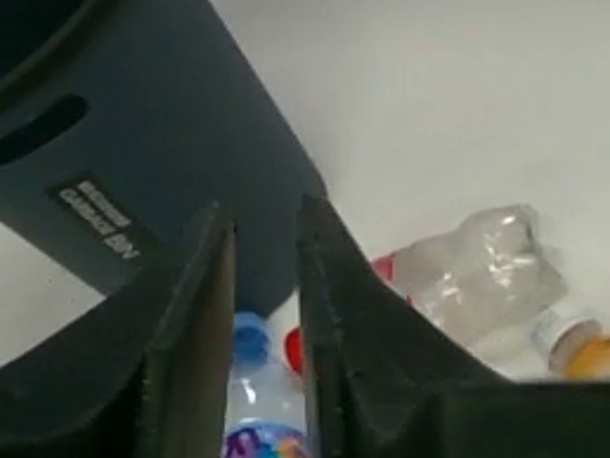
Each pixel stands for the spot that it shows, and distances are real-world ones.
Can you measure the point at 344,3 to the point at 528,17? Don't use digits.
Seven inches

depth of the point at 69,55
Don't use digits.
Sixteen inches

The point at 563,241 or the point at 344,3: which one is farther away from the camera?
The point at 344,3

Under 8.2 inches from the camera, the point at 60,244? Yes or no?
No

In the actual world, the point at 563,241 is how far from the point at 452,364? Don't use digits.
Eighteen inches

Depth to the point at 452,364, please. Don't use digits.
Three inches

Work out how far the point at 528,17 is from the camera's viewpoint. Don't use digits.
Twenty-five inches

